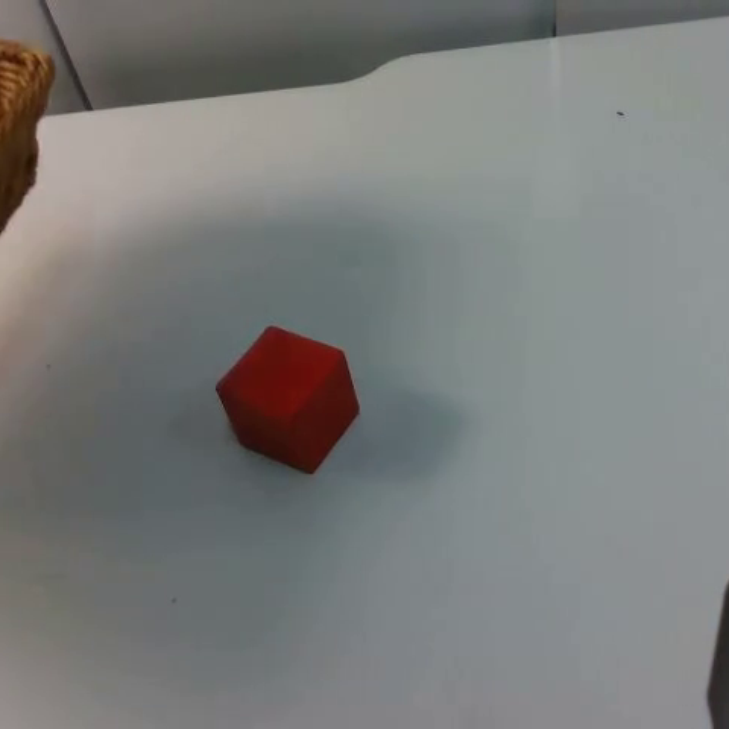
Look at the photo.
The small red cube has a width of 7 centimeters.
